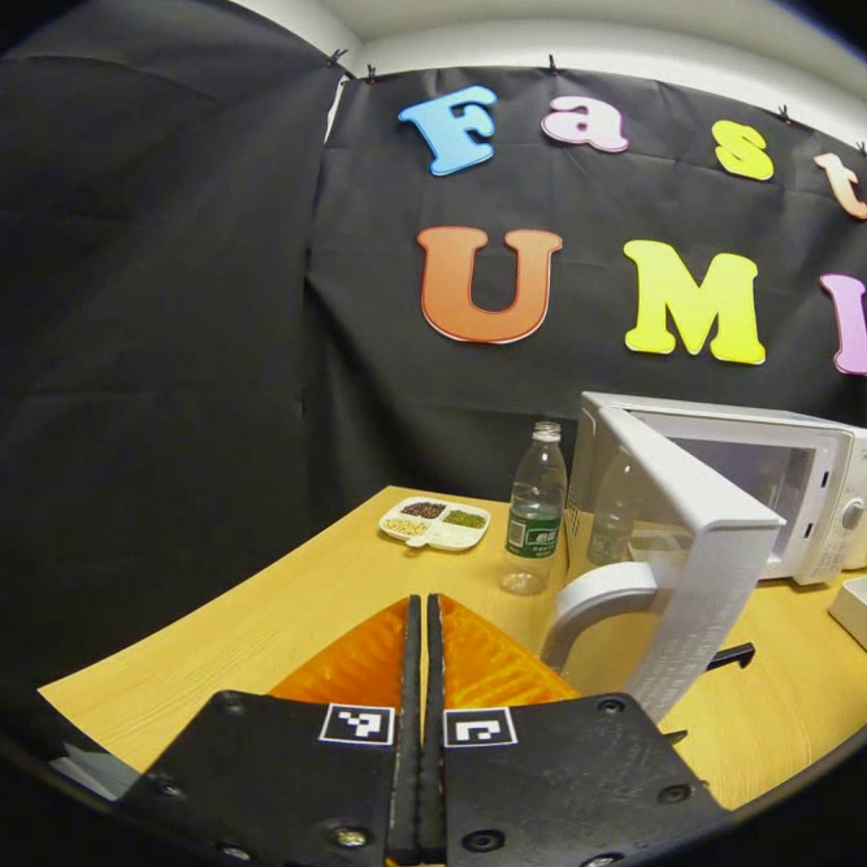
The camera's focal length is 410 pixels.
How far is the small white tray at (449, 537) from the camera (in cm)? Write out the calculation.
Physical size ≈ 14.9 cm
Edge pixels: (381, 517), (486, 529)
Size in the image = √((486 - 381)² + (529 - 517)²) = 106 px
Depth = focal length · physical size / size in the image = 410 · 14.9 / 106 = 57.6 cm
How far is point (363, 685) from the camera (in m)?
0.083
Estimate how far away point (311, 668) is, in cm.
8.9
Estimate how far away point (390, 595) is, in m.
0.393
